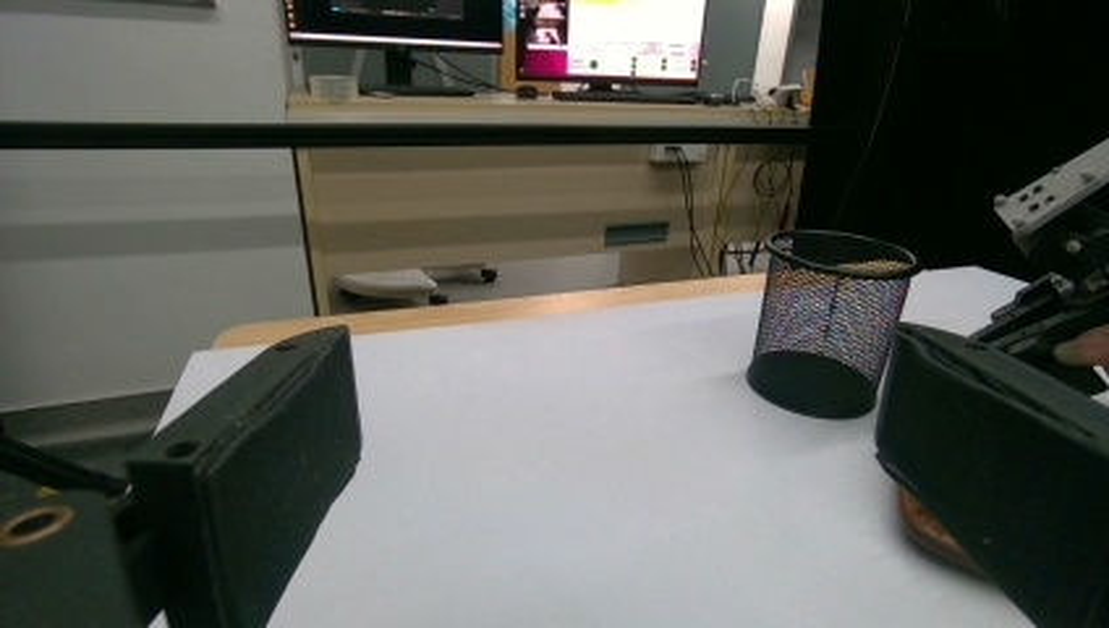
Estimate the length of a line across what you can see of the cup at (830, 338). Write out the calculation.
True span: about 12.6 cm
Edges: (819, 418), (845, 234)
Apparent span = sqrt((845 - 819)^2 + (418 - 234)^2) = 186 px
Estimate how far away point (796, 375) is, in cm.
35.2
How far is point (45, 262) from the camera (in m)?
1.178
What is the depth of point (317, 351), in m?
0.083
